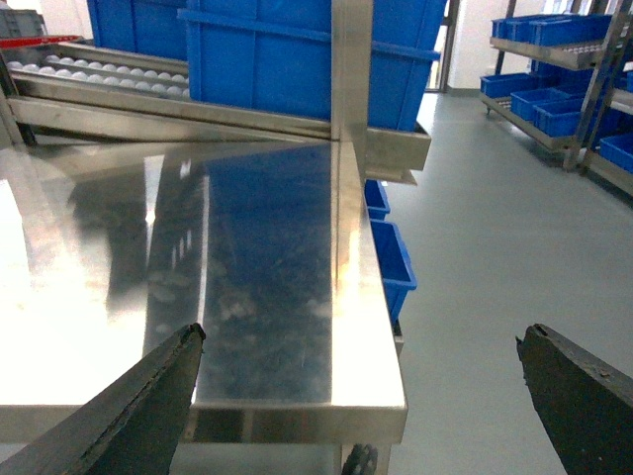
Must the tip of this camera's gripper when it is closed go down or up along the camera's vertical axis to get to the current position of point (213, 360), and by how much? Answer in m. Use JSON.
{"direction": "down", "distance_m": 0.056}

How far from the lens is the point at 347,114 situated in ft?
2.269

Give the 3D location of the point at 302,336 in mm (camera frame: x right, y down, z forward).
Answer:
(-16, 67, 292)

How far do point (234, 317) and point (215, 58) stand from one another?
1.992 ft

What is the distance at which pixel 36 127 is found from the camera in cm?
74.1

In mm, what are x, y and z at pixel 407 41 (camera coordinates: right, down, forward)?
(150, -368, 708)

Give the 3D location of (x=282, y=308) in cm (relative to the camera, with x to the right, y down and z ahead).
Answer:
(-3.4, 5.0, 32.1)

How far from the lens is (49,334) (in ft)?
0.960

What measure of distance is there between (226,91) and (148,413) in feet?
2.575

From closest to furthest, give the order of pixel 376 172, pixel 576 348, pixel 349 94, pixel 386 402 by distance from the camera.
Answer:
pixel 576 348 → pixel 386 402 → pixel 349 94 → pixel 376 172

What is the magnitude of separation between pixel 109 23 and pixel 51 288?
108.9 cm

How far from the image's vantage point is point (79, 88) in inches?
28.82

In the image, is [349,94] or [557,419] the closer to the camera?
[557,419]

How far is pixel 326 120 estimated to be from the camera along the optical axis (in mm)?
775

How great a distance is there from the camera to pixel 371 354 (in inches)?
10.91

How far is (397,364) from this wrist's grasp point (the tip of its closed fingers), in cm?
18.2

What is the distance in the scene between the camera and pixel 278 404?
0.243 meters

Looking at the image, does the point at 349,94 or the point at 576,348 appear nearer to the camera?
the point at 576,348

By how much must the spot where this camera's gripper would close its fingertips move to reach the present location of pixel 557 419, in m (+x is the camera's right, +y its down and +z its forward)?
(0.043, 0.016, -0.014)

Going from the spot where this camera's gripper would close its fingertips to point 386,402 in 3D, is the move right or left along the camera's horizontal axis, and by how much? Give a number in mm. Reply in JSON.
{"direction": "right", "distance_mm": 29}

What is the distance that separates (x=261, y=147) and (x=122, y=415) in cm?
66.2

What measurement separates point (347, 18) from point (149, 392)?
664 millimetres

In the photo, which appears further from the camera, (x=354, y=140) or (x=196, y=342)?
(x=354, y=140)

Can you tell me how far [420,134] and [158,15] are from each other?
0.848m

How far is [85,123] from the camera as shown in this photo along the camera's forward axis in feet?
2.370

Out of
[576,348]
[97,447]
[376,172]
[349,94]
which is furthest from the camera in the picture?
[376,172]

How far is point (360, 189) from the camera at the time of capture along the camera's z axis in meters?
0.538
